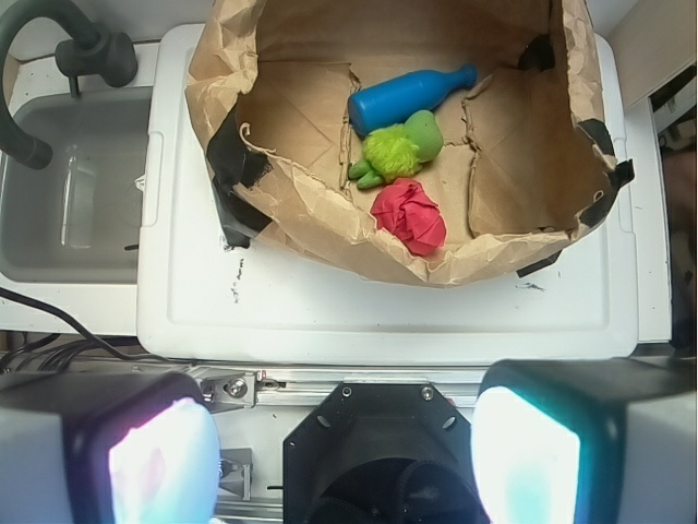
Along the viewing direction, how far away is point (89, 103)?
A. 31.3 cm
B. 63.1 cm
A. 31.3 cm
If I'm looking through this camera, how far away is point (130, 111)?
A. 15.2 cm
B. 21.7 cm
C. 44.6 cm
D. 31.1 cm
D. 31.1 cm
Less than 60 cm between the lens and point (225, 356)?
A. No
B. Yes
B. Yes
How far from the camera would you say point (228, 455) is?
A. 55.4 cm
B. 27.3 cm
B. 27.3 cm
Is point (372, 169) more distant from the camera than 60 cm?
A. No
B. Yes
A. No
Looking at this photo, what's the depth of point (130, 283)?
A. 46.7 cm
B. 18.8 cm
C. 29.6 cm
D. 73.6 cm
C. 29.6 cm
